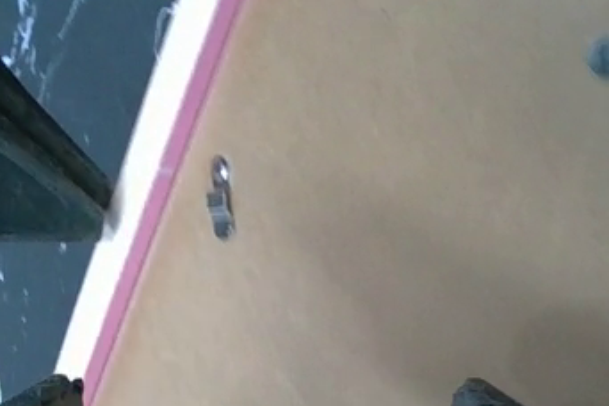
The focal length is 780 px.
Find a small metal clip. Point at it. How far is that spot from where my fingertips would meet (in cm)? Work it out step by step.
Where the fingertips would meet: at (259, 393), depth ≈ 14.9 cm
Small metal clip: at (218, 200), depth ≈ 22.2 cm
Forward = object depth − fingertip depth = 22.2 − 14.9 = 7.3 cm
Right of the fingertips ≈ -1.6 cm
Down from the fingertips ≈ -4.7 cm
Total distance = √(forward² + right² + down²) = √(7.3² + (-1.6)² + (-4.7)²) = 8.8 cm
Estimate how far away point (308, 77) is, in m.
0.195
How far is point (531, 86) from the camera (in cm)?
15.6
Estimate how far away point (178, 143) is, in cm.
22.7
